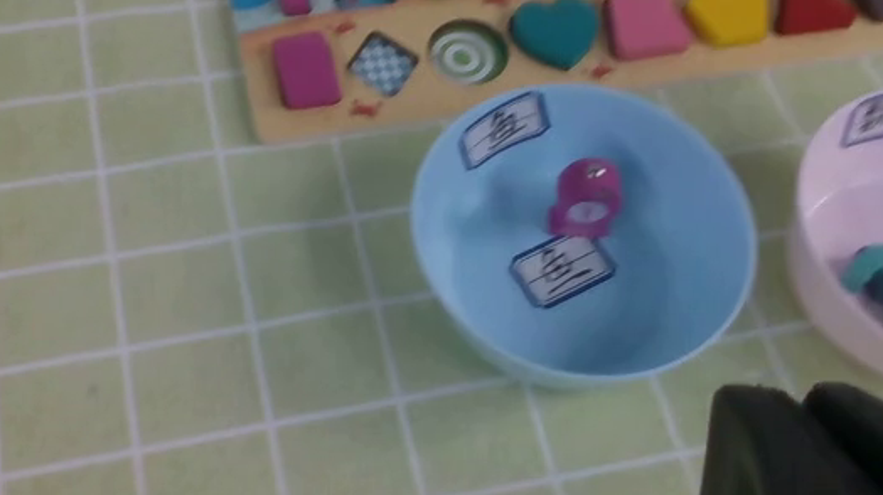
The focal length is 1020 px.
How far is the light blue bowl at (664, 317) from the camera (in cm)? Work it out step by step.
Real span: about 11.0 cm
Edges: (563, 86), (604, 379)
Span in the image = sqrt((604 - 563)^2 + (379 - 86)^2) = 296 px
Depth = focal length * real span / span in the image = 1020 * 11.0 / 296 = 37.9 cm
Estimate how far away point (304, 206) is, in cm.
40.7
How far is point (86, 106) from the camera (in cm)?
42.5
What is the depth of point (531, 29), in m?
0.44
